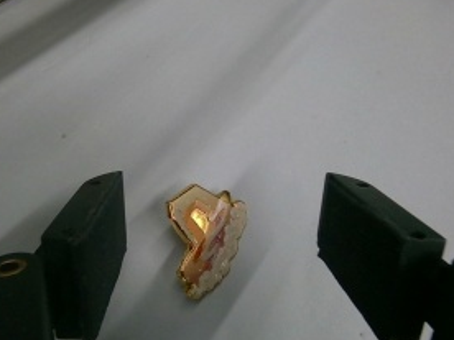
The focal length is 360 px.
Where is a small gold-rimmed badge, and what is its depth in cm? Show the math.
Pixel: (208, 238)
Edges: (207, 189), (207, 293)
Size in the image = 293 - 189 = 104 px
True size ≈ 3.5 cm
Distance from the camera = focal length · true size / size in the image = 360 · 3.5 / 104 = 12.1 cm
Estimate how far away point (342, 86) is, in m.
0.18
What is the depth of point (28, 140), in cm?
12.3
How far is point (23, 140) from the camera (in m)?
0.12
